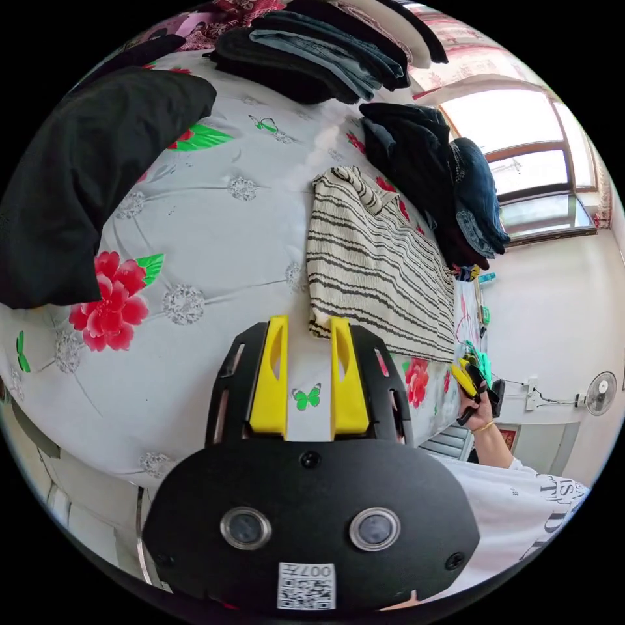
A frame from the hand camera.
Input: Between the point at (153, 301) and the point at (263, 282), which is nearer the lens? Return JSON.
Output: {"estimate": "point at (153, 301)"}
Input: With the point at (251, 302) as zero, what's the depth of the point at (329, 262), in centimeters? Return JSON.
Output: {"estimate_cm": 4.1}
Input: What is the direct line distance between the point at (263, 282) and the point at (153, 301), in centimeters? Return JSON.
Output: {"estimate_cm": 10.8}
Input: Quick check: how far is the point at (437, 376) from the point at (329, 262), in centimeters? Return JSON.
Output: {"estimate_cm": 48.2}
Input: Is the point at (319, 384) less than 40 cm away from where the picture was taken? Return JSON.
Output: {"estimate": true}
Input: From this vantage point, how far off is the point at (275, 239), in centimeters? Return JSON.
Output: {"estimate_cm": 19.3}
